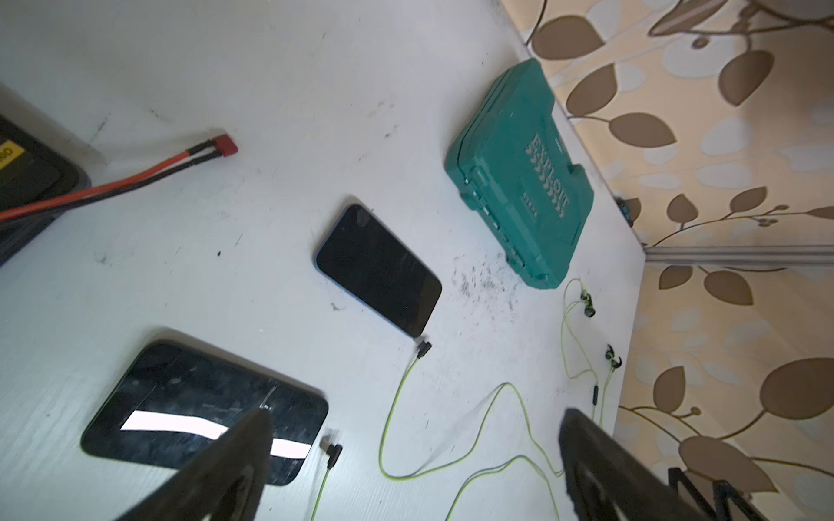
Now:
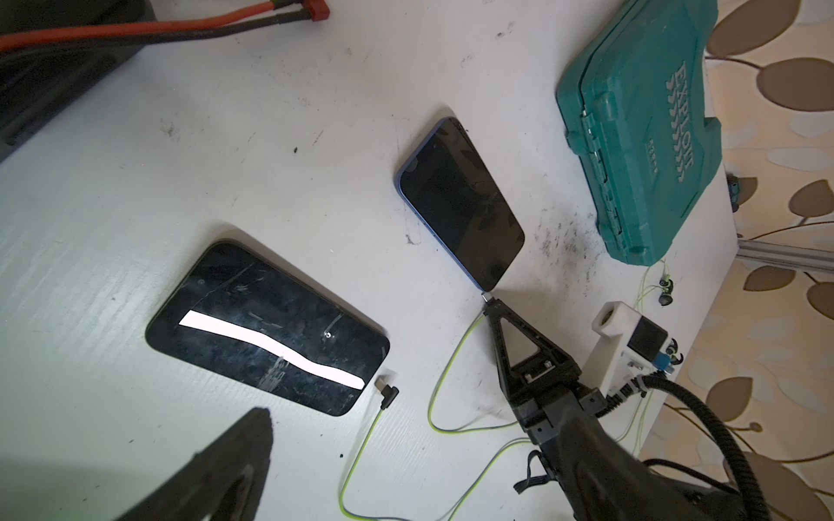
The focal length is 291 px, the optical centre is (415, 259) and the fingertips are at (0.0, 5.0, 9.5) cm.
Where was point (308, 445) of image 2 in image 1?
out of view
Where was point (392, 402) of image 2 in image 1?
[337, 460]
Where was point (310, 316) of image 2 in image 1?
[245, 393]
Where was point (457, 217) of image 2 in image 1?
[375, 281]
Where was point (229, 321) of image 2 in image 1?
[165, 413]
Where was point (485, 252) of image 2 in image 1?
[407, 304]
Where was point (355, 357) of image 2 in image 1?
[295, 423]
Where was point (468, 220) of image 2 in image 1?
[385, 281]
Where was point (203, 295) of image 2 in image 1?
[142, 395]
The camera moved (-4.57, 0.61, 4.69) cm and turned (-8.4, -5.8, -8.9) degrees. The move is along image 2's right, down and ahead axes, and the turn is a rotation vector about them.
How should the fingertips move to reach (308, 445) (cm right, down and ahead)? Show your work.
Same point in image 1: out of view, so can't triangulate
Depth ≈ 23.2 cm
Right of the camera ≈ -8.6 cm
Down from the camera ≈ 13.9 cm
Offset = (right, down, depth) − fingertips = (-8.6, 13.9, 23.2) − (0.0, 5.0, 9.5) = (-8.6, 8.9, 13.7) cm
Would closing now pinch that exact spot? no
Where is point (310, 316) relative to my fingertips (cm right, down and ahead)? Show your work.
Same point in image 1: (245, 393)
Lens distortion: small
Without the rotation = (245, 393) rotated by (8.4, 5.8, 8.9) degrees = (276, 316)
Parallax in x = 276 − 310 = -34 px
Pixels from centre = 276 − 415 = -139 px
Depth = (focal length × move right − pixels from centre × move ahead) ÷ parallax = (291 × (-4.57) − (-139) × 4.69) ÷ (-34) = (-1329.87 − (-651.91)) ÷ (-34) = -677.96 ÷ (-34) = 19.9 cm
Right of the camera ≈ -7.2 cm
Down from the camera ≈ 3.7 cm
Offset = (right, down, depth) − fingertips = (-7.2, 3.7, 19.9) − (0.0, 5.0, 9.5) = (-7.2, -1.3, 10.4) cm
Would closing now pinch that exact spot? no
